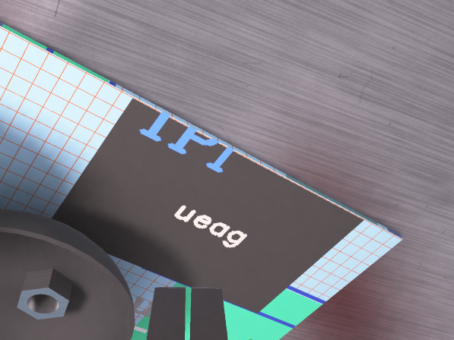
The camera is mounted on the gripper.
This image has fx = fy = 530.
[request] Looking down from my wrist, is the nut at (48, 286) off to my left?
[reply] yes
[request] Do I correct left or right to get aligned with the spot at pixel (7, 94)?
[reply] left
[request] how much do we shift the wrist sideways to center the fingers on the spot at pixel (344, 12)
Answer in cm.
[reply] 6.1 centimeters right
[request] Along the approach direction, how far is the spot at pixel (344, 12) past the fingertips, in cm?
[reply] about 14.6 centimeters
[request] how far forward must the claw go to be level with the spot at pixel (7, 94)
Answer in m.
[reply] about 0.140 meters
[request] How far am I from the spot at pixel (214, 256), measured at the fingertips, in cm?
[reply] about 20.1 centimeters
